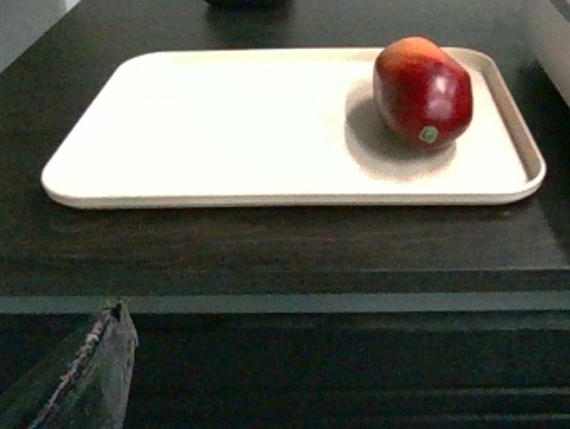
1. The surface at (x=95, y=116) and the surface at (x=488, y=216): which one is nearer to the camera?
Should be the surface at (x=488, y=216).
2. How far is the surface at (x=95, y=116) from the surface at (x=552, y=281)? Roughly is fine.
That's roughly 33 centimeters.
3. If you stretched a string from the surface at (x=503, y=216) straight to the surface at (x=343, y=317), how long would it be? Roughly is fine.
Estimated: 11 centimeters.
4. Between the surface at (x=552, y=281) and the surface at (x=241, y=88), how much farther out is the latter? Roughly is fine.
Approximately 20 centimeters.
5. Taking depth into account, what's the distance between the surface at (x=241, y=88) and the surface at (x=488, y=216)? Roughly is fine.
Around 24 centimeters, point to point.
